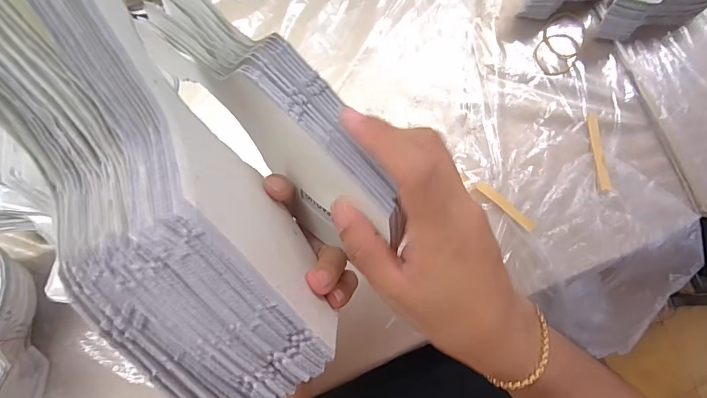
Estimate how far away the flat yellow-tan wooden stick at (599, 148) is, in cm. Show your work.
Endpoints: (591, 113), (605, 192)
True span: about 8.5 cm
Span in pixels = sqrt((605 - 591)^2 + (192 - 113)^2) = 80 px
Focal length: about 390 px
Distance = focal length * true span / span in pixels = 390 * 8.5 / 80 = 41.4 cm
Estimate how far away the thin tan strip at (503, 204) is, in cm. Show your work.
Endpoints: (475, 183), (533, 230)
True span: about 7.8 cm
Span in pixels = sqrt((533 - 475)^2 + (230 - 183)^2) = 75 px
Distance = focal length * true span / span in pixels = 390 * 7.8 / 75 = 40.6 cm
